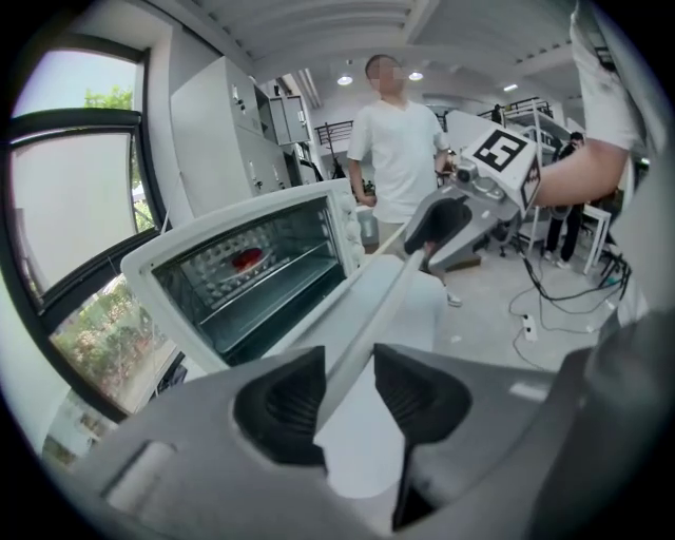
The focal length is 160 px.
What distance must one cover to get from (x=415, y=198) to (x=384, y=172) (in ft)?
0.68

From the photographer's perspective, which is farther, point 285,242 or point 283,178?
point 283,178

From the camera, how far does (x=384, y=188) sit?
0.77 metres

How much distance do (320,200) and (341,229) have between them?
79mm

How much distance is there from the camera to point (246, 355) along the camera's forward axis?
0.23 meters

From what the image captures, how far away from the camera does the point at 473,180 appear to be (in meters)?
0.14

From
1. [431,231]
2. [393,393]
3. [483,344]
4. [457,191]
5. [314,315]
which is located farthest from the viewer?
[483,344]

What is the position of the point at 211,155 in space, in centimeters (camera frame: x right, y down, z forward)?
(-62.4, -53.2, 52.5)

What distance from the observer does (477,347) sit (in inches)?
29.80

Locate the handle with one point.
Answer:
(392, 303)

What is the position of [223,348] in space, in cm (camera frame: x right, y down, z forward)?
(-19.1, 12.7, 20.0)

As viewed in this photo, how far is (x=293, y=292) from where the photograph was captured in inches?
12.20

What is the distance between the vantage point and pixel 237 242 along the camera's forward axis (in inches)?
15.63

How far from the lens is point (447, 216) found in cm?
19.0

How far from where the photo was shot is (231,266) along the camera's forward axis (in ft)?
1.14

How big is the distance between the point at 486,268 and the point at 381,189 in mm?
1519

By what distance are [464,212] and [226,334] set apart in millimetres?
404

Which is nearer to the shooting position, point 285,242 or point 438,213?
point 438,213
